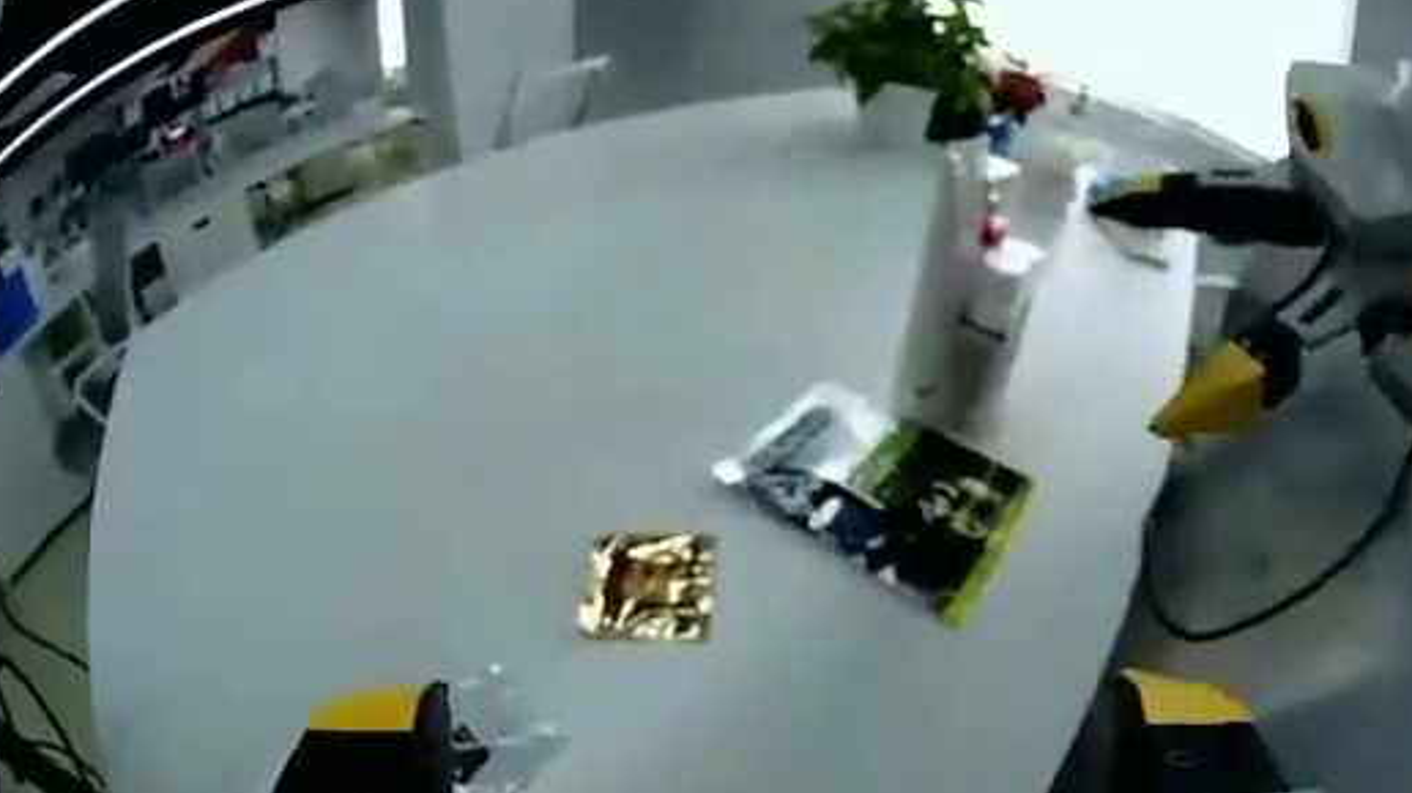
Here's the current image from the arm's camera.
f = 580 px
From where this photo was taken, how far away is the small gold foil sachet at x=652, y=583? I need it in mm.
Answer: Looks like 279 mm.
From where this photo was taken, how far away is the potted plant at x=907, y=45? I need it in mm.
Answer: Looks like 808 mm.
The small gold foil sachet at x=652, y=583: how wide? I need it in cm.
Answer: Looks like 6.4 cm.
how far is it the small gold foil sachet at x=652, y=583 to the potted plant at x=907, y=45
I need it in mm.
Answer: Around 968 mm, point to point.
